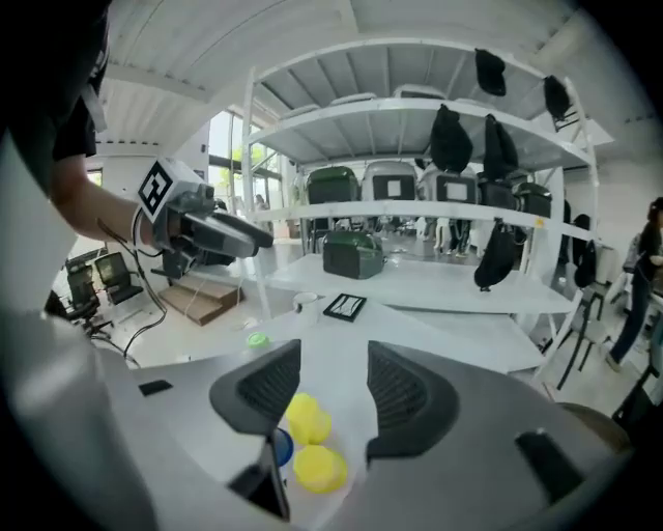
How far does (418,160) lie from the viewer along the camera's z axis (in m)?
0.951

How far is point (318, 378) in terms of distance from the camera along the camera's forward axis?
0.299 meters

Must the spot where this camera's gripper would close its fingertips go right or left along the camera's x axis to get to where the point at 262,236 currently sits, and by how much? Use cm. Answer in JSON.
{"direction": "left", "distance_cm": 10.7}

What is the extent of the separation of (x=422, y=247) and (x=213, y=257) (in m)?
4.039

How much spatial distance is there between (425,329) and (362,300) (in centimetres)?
25.2

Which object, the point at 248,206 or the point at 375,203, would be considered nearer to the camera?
the point at 375,203

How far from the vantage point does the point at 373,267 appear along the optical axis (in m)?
0.822

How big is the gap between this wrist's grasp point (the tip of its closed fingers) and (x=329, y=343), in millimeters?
334

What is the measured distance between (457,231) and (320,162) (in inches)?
46.20

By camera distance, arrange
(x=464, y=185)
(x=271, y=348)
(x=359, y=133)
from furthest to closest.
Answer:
(x=359, y=133)
(x=464, y=185)
(x=271, y=348)

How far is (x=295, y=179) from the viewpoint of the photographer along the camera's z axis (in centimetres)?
84.9

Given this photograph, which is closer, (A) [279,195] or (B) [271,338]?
(B) [271,338]

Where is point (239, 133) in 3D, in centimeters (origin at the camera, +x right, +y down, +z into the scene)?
(-292.1, -402.0, 345.0)

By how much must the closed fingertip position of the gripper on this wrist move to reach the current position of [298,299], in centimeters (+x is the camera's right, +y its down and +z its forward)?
(-11.0, 5.3, 37.3)

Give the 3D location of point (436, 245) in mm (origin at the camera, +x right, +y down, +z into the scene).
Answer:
(2364, -477, 3294)

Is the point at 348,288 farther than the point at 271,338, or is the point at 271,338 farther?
the point at 348,288

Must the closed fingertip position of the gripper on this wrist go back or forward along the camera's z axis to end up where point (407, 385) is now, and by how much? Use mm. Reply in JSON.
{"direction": "back", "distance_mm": 41}

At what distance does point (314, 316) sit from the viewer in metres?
0.468

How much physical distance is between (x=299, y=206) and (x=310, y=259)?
58.2 cm

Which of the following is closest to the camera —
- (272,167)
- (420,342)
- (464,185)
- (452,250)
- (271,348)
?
(271,348)

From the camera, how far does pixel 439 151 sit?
41.8 centimetres

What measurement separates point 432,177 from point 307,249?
3.596 feet

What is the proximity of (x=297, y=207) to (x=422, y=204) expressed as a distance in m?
0.506

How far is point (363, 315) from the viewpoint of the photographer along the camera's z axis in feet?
1.686

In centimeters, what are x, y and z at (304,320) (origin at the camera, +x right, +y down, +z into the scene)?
(-9.8, 16.9, 45.8)

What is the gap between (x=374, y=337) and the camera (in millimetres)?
413

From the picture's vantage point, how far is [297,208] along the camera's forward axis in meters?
0.658
